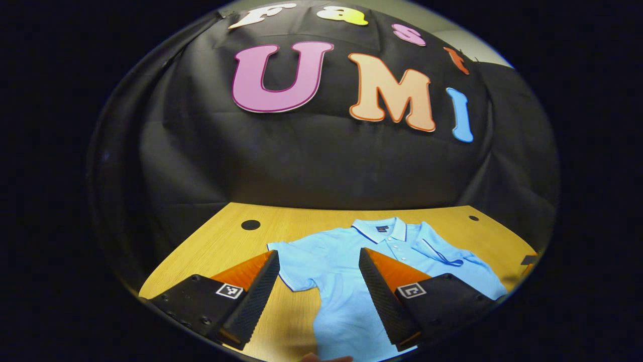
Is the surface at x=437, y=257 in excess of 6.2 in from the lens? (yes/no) yes
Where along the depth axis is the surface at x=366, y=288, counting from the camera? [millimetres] 205 mm
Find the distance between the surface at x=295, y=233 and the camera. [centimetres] 38.1 cm
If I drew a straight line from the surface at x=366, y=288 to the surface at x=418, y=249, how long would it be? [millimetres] 182 mm
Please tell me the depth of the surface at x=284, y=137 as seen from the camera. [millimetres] 424 mm
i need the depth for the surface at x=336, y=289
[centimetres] 20.6 cm
